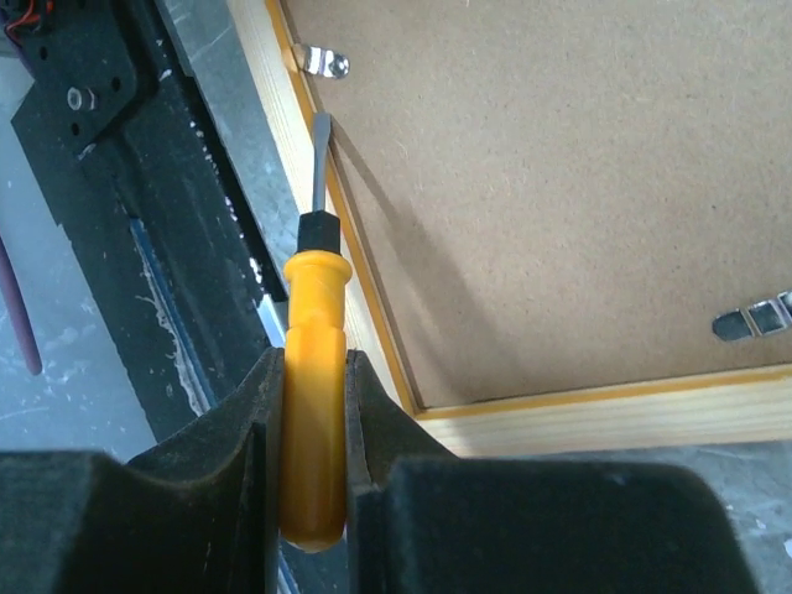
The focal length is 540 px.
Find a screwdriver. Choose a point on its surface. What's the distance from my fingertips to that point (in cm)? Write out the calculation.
Where the fingertips would meet: at (319, 362), depth: about 14.9 cm
Screwdriver: at (317, 271), depth: about 14.4 cm
Forward = object depth - fingertip depth = 14.4 - 14.9 = -0.5 cm
Right of the fingertips: about 0.0 cm
Down from the fingertips: about -2.5 cm
Total distance = sqrt(forward^2 + right^2 + down^2) = sqrt((-0.5)^2 + 0.0^2 + (-2.5)^2) = 2.5 cm
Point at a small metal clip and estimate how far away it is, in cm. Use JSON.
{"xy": [321, 62], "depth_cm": 17.8}
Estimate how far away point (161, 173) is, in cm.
24.7
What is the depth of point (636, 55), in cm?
13.0
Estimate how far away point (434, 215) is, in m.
0.170
